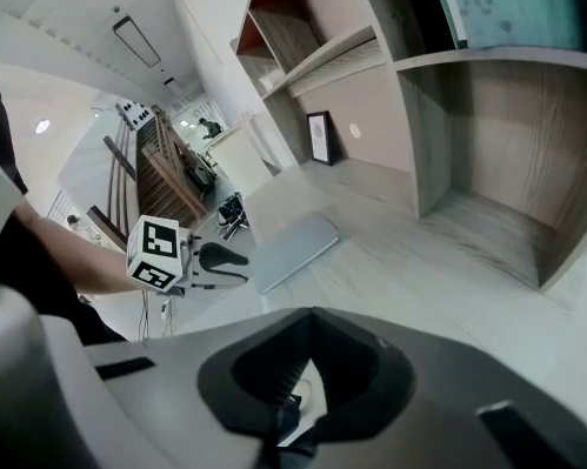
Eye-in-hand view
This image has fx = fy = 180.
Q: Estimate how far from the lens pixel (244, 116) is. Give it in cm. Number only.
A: 143.7
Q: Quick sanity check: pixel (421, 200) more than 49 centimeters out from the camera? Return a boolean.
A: False
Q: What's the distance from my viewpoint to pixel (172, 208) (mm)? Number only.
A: 2784
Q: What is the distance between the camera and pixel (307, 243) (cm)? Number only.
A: 41.4
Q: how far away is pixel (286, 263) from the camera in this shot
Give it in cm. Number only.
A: 40.8
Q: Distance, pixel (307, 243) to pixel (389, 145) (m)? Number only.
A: 0.341
